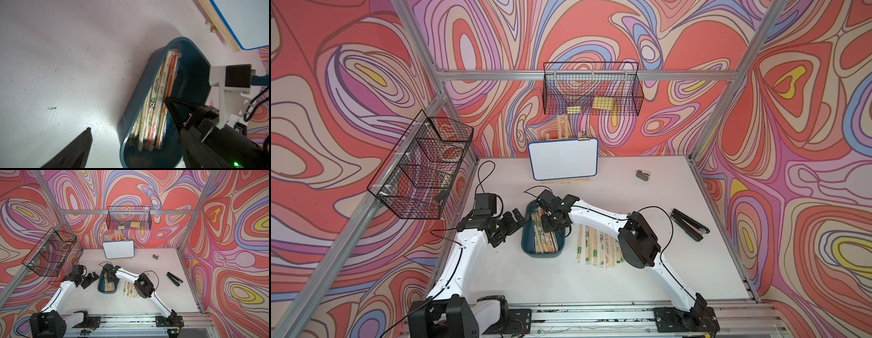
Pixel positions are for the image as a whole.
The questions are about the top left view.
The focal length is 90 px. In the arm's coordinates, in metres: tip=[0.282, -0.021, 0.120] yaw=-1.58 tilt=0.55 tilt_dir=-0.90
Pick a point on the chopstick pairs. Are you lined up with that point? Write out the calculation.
Chopstick pairs: pixel (154, 101)
Where the gripper would land: (112, 103)
Offset right in the image ≈ 0.098 m
Offset up in the image ≈ -0.009 m (measured parallel to the ground, though from here the point appears above the landing spot)
Image right, in the arm's axes = (cos(yaw), sin(yaw)) = (cos(-1.58), sin(-1.58)) = (-0.009, -1.000)
Image up, in the arm's axes = (-sin(yaw), cos(yaw)) = (1.000, -0.009)
Move = offset right × image right + offset up × image up = 0.098 × (-0.009, -1.000) + (-0.009) × (1.000, -0.009) = (-0.010, -0.098) m
New position = tip + move = (0.282, -0.021) + (-0.010, -0.098) = (0.272, -0.119) m
Length of the move = √((-0.010)² + (-0.098)²) = 0.099 m
Lined up (within 0.02 m)? 0.099 ≥ 0.02, so no
